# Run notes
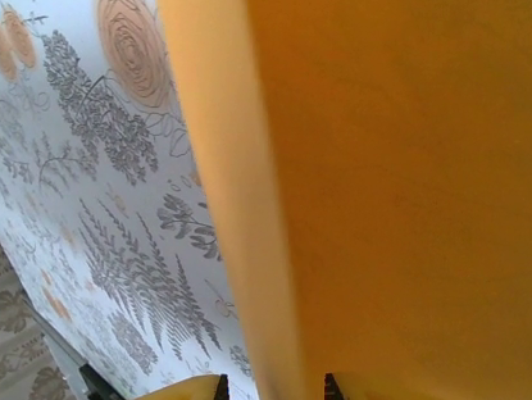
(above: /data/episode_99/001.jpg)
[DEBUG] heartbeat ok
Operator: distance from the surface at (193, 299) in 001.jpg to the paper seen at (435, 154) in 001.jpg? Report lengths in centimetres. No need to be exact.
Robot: ~15 centimetres
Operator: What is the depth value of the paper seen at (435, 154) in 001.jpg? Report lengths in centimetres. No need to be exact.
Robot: ~9 centimetres
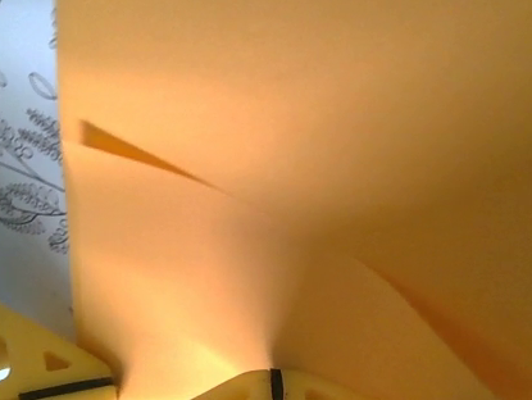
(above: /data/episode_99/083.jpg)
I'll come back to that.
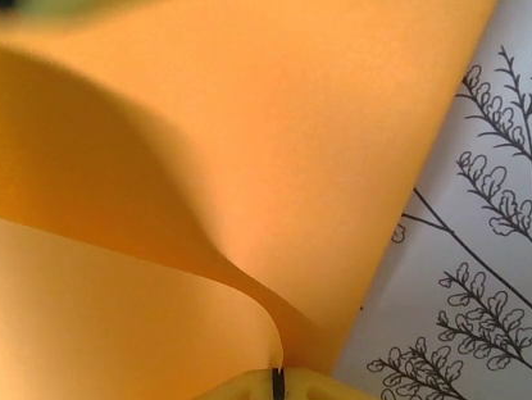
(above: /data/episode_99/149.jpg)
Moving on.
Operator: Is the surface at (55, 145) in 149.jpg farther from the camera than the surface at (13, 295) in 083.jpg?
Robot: No
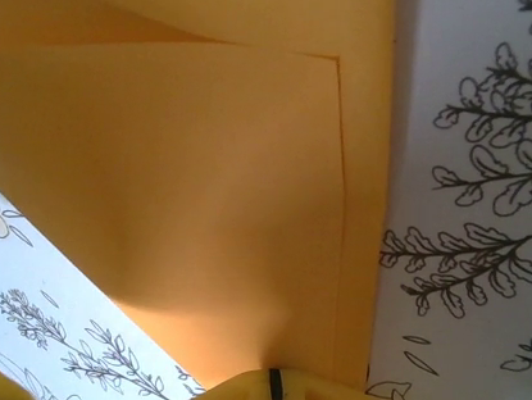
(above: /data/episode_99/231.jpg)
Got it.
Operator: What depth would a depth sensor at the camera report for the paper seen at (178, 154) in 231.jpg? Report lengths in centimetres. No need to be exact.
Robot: ~8 centimetres
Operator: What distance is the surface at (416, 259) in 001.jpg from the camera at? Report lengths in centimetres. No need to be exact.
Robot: ~11 centimetres
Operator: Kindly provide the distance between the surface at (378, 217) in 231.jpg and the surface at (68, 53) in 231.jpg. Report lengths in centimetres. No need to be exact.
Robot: ~5 centimetres
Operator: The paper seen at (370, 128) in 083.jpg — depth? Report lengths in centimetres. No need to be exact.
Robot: ~6 centimetres
